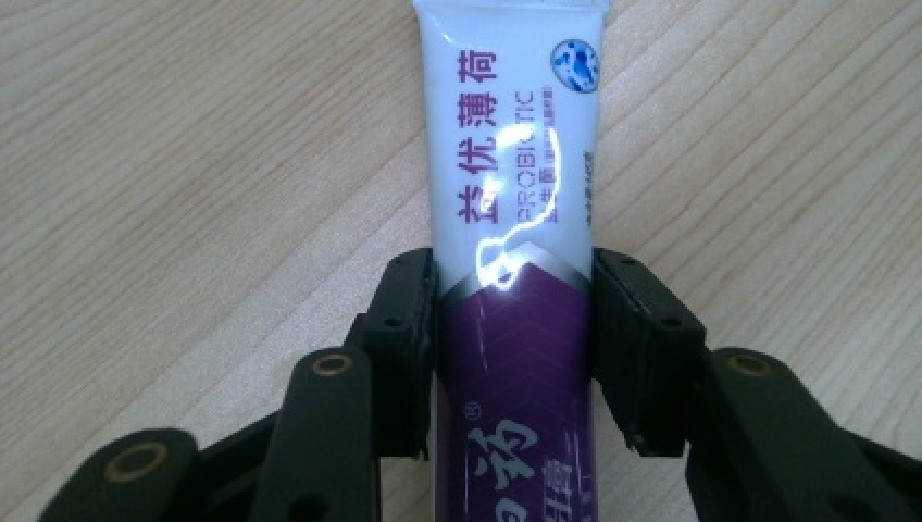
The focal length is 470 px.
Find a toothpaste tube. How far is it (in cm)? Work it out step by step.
Position in the image: (509, 48)
Endpoints: (438, 261), (590, 261)
Span in the image = 590 - 438 = 152 px
Physical span ~ 2.8 cm
Depth = focal length * physical span / span in the image = 470 * 2.8 / 152 = 8.7 cm
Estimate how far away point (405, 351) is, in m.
0.069
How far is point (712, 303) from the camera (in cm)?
11.1
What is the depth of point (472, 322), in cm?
8.2
